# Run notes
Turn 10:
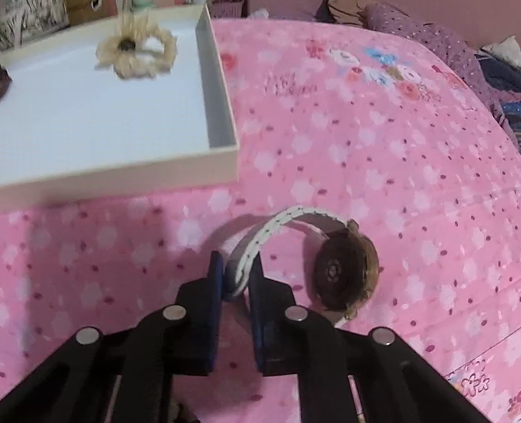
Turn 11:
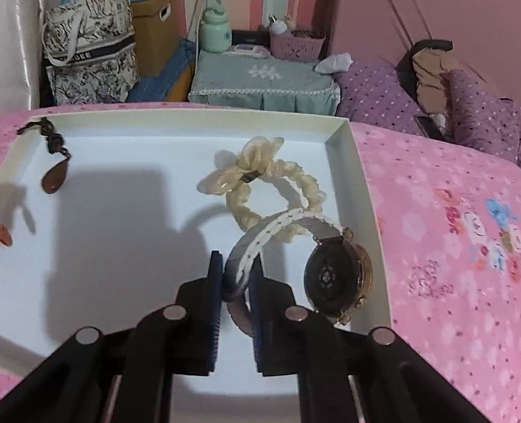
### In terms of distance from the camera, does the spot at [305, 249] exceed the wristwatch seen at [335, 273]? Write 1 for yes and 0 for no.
1

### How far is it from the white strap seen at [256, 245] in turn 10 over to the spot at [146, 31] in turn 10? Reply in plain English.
roughly 249 mm

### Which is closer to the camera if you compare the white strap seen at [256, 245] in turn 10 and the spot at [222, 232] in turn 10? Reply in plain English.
The white strap seen at [256, 245] in turn 10 is closest.

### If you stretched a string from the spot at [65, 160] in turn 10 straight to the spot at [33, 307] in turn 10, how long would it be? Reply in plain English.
About 116 mm.

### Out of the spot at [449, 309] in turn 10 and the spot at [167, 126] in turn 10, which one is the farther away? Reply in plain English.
The spot at [167, 126] in turn 10 sits farther back.

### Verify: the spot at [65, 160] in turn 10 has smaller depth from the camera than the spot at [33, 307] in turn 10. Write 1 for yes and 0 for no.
0

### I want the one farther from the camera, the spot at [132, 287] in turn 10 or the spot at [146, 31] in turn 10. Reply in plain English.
The more distant is the spot at [146, 31] in turn 10.

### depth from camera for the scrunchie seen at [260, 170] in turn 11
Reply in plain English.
Looks like 212 mm.

